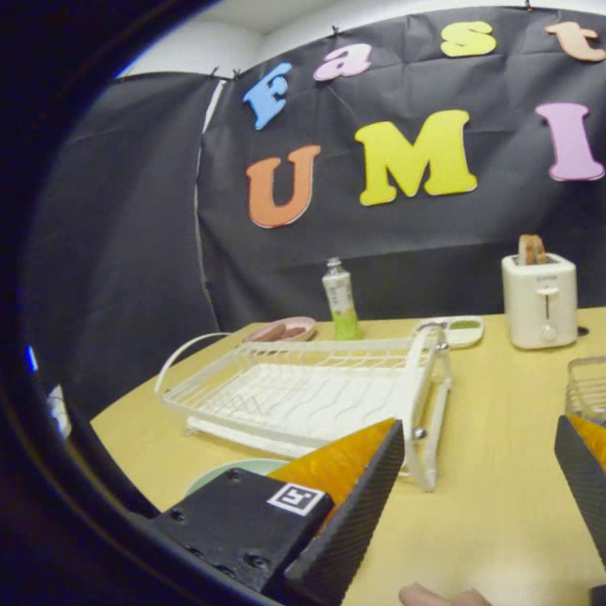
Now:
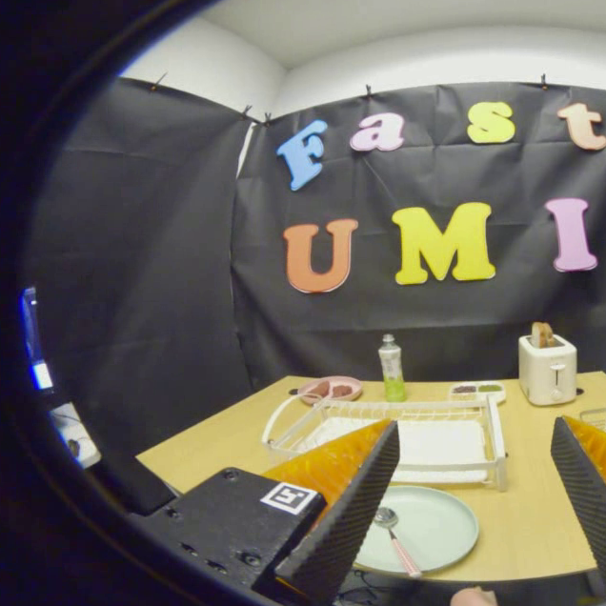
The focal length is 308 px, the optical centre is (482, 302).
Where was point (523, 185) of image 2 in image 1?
[508, 93]
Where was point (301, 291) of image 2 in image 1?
[263, 226]
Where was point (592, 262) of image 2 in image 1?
[598, 171]
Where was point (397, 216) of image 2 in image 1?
[361, 133]
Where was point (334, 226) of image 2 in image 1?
[296, 154]
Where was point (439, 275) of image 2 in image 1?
[410, 191]
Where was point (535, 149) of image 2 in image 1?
[521, 60]
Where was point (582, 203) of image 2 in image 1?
[581, 108]
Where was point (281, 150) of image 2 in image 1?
[247, 96]
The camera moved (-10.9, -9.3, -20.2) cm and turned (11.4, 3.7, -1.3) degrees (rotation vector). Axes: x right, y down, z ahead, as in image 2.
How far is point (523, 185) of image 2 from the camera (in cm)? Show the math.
In image 1: (508, 93)
Lens distortion: too large to triangulate
Depth by eye ≈ 106.8 cm
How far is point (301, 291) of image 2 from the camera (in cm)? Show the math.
In image 1: (263, 226)
Lens distortion: too large to triangulate
Depth by eye ≈ 102.3 cm
